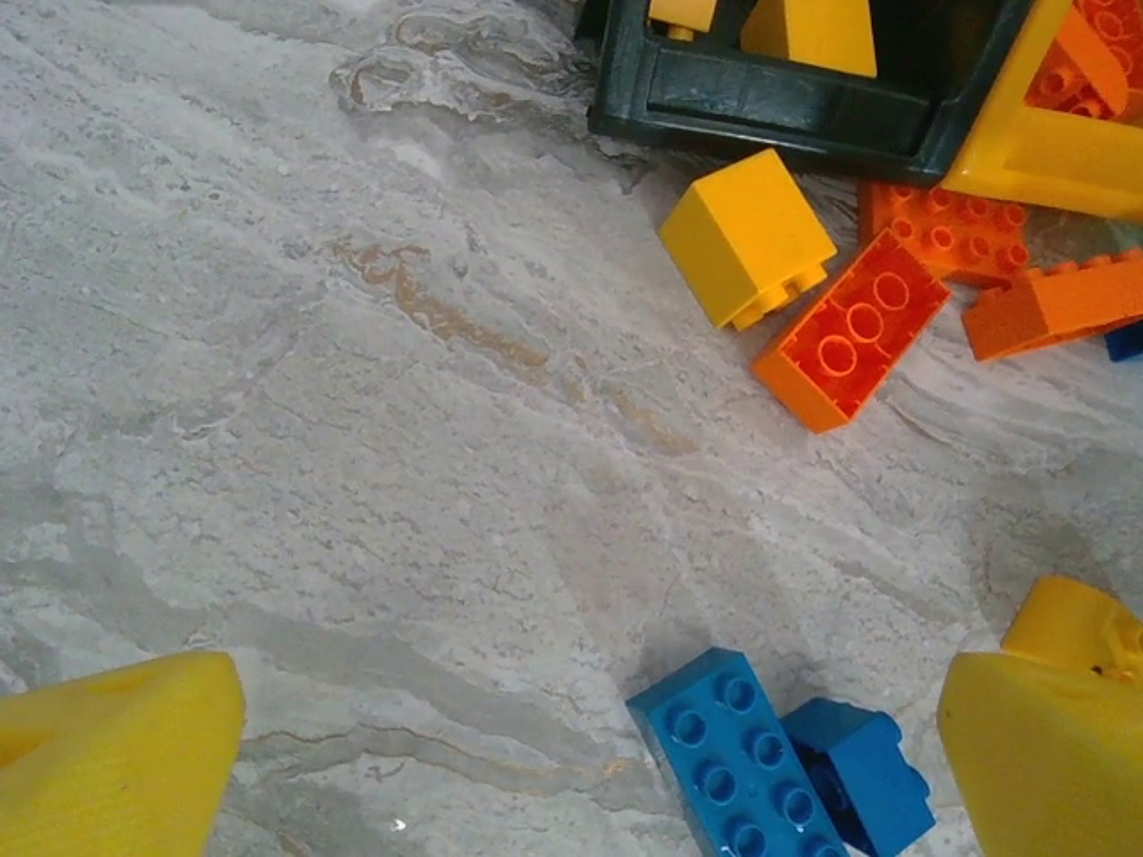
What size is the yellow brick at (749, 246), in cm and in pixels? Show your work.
True size ≈ 4.4 cm
Endpoints: (706, 176), (785, 304)
Apparent size = sqrt((785 - 706)^2 + (304 - 176)^2) = 150 px
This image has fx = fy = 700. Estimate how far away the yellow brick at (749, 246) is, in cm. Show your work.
Depth = focal length * true size / apparent size = 700 * 4.4 / 150 = 20.5 cm
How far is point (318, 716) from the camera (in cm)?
18.0
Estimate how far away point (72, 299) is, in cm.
18.7
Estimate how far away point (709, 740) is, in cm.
18.3
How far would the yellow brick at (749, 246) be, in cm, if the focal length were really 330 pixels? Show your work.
Depth = focal length * true size / apparent size = 330 * 4.4 / 150 = 9.7 cm
